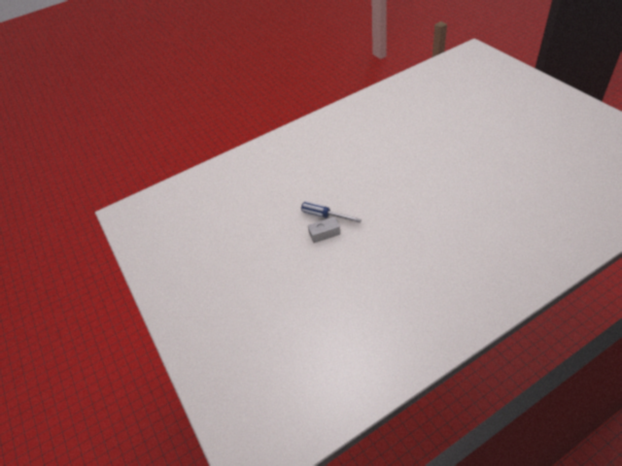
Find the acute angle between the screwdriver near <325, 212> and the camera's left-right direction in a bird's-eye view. 24 degrees
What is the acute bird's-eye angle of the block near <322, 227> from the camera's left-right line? 18 degrees
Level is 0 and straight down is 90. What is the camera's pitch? 48 degrees
